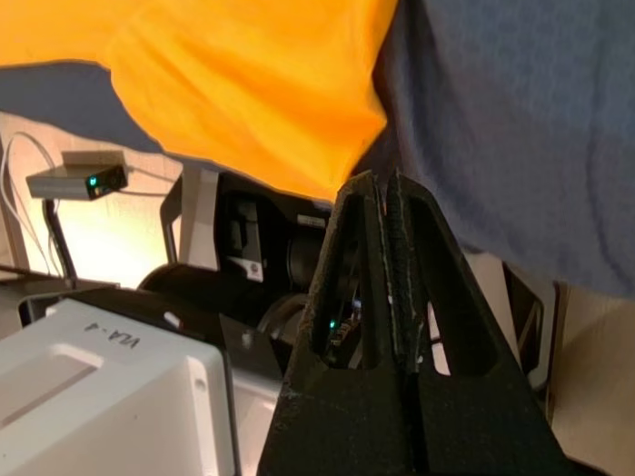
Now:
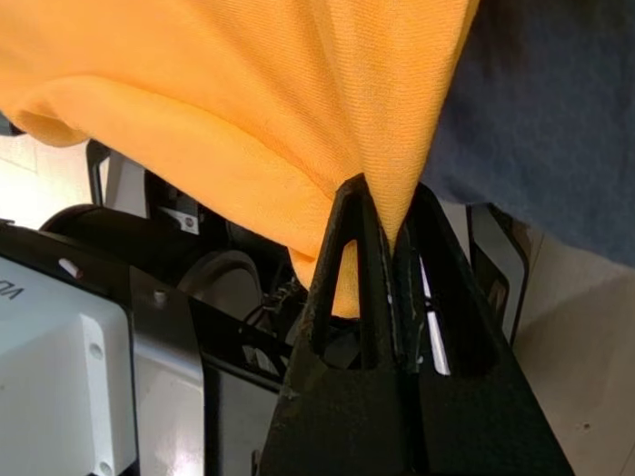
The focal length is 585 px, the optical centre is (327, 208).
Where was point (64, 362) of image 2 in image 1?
[178, 395]
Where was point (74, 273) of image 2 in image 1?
[177, 324]
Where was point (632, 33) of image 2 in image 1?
[558, 154]
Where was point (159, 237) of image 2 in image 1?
[235, 287]
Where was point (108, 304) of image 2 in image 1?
[207, 347]
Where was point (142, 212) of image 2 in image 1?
[213, 264]
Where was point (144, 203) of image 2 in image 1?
[215, 256]
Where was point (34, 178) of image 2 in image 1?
[109, 236]
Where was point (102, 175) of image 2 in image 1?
[175, 234]
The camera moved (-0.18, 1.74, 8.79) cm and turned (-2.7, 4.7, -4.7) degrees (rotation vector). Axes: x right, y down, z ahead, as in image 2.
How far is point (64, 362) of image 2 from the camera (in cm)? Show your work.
Match in image 1: (178, 395)
Lens distortion: small
Corrected for the turn = (178, 395) rotated by (2.7, -4.7, 4.7) degrees = (114, 355)
Shift in x = 114 − 64 = 50 px
Pixels from centre = 114 − 327 = -213 px
Depth = (focal length × move right − pixels from centre × move ahead) ÷ shift = (585 × (-0.18) − (-213) × 8.79) ÷ 50 = (-105.3 − (-1872.27)) ÷ 50 = 1766.97 ÷ 50 = 35.3 cm
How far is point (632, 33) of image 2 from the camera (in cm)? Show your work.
Match in image 1: (558, 154)
Lens distortion: small
Corrected for the turn = (558, 154) rotated by (2.7, -4.7, 4.7) degrees = (510, 145)
Shift in x = 510 − 632 = -122 px
Pixels from centre = 510 − 327 = 183 px
Depth = (focal length × move right − pixels from centre × move ahead) ÷ shift = (585 × (-0.18) − 183 × 8.79) ÷ (-122) = (-105.3 − 1608.57) ÷ (-122) = -1713.87 ÷ (-122) = 14.0 cm
